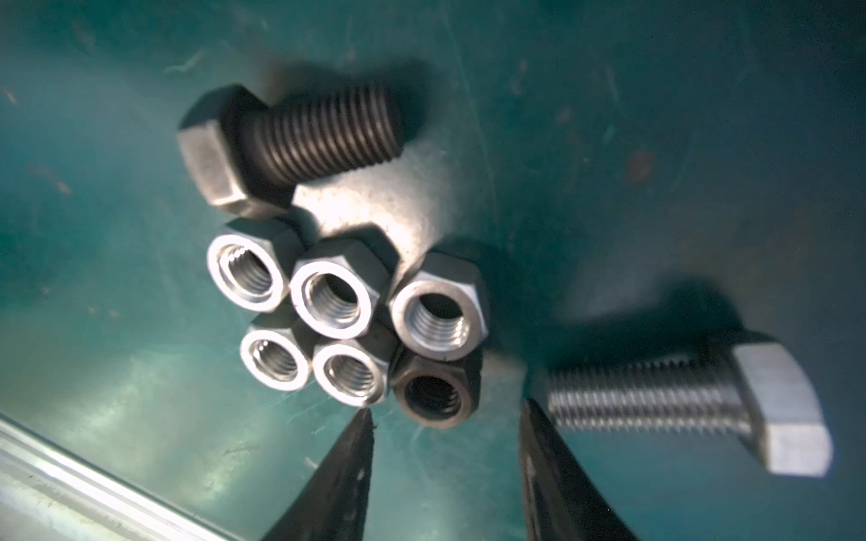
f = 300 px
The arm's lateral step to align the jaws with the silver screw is 2.4in right.
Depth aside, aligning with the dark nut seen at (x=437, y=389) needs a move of 0.1in left and 0.7in up.
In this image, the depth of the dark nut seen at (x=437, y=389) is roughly 3.5in.
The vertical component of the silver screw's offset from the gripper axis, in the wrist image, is 1.5in up.
